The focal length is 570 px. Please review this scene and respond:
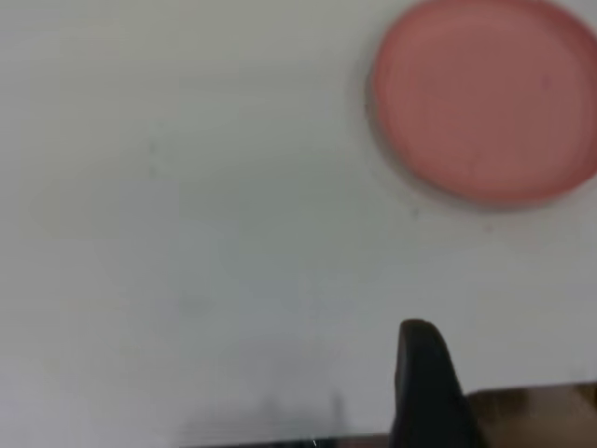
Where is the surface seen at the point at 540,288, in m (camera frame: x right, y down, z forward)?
(0.172, 0.043, 0.422)

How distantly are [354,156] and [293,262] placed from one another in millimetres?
100

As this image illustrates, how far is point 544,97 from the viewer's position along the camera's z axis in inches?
18.63

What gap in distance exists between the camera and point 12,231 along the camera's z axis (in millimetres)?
429

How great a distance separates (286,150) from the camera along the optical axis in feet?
1.494

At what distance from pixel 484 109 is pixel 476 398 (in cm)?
22.8

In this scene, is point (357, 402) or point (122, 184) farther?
point (122, 184)

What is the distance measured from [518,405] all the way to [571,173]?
7.16 inches

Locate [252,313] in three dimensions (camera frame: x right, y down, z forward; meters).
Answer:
(-0.038, 0.060, 0.413)

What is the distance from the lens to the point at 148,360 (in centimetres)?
40.1

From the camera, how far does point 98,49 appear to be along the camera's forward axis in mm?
483

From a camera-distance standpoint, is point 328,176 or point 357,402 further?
point 328,176

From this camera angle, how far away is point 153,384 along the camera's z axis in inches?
15.62

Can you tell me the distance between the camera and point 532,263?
1.404 feet

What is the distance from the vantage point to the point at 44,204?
0.437m

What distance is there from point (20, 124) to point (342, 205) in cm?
26.5

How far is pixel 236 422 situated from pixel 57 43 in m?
0.344

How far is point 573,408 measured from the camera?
1.314 feet

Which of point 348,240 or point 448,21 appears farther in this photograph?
point 448,21

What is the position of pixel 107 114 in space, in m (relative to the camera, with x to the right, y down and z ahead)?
(-0.159, -0.094, 0.464)

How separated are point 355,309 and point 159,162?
0.190 metres
